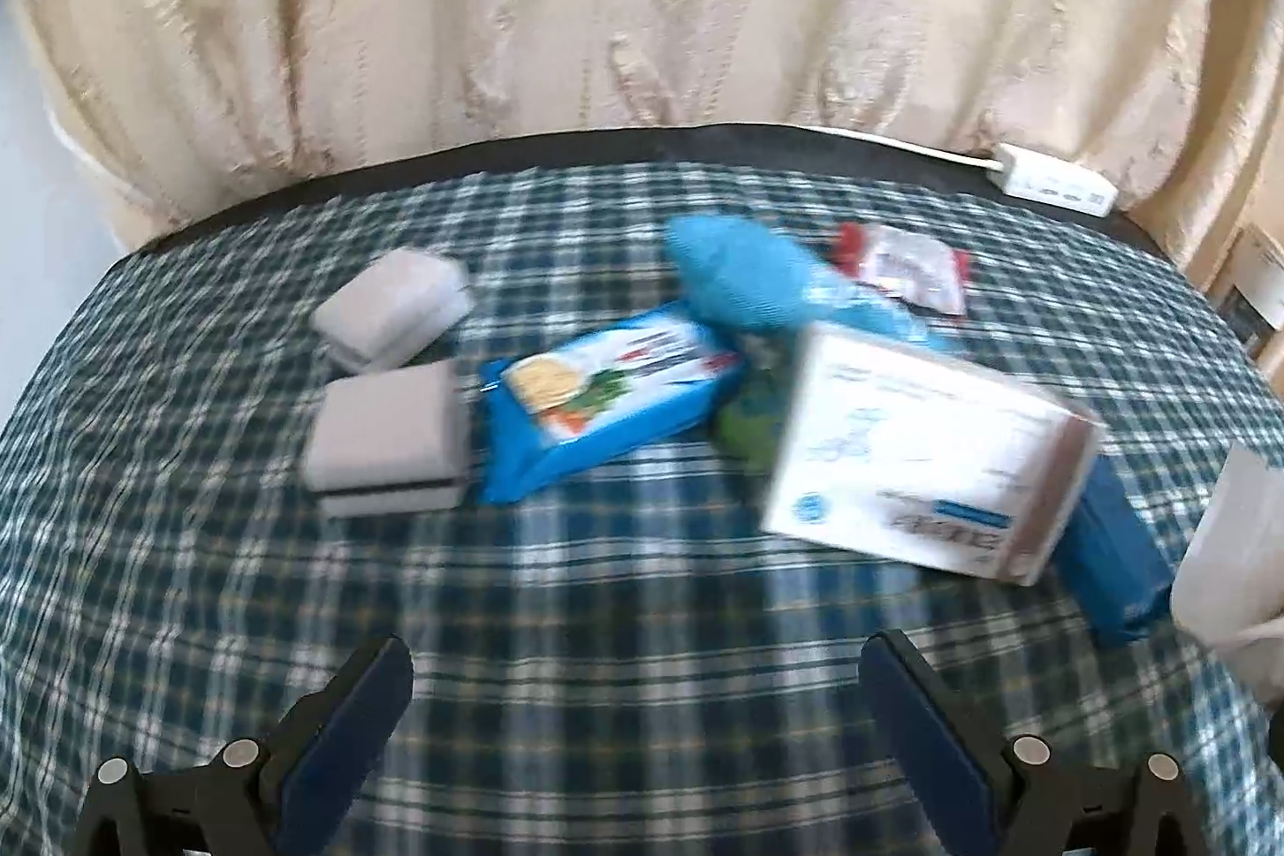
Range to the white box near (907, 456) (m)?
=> About 0.143 meters.
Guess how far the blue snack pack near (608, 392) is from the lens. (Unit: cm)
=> About 18.1 centimeters.
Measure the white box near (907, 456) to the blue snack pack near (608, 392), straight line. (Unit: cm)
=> About 9.8 centimeters.
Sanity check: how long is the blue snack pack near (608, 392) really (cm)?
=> About 9.2 centimeters.
